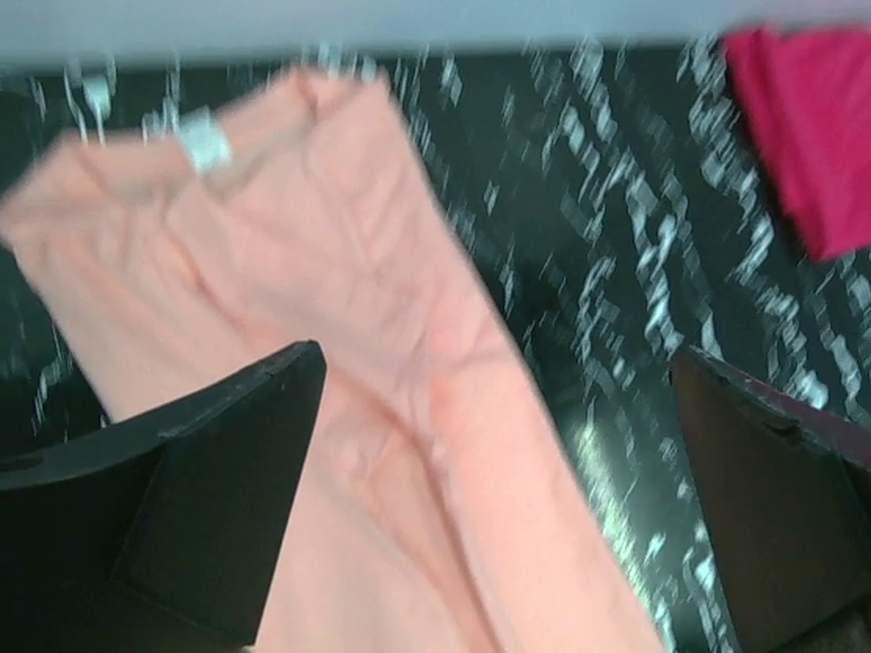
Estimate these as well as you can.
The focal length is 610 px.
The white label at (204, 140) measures 2.4cm across.
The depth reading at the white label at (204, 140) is 39.3cm.
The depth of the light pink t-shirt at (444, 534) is 38.8cm.
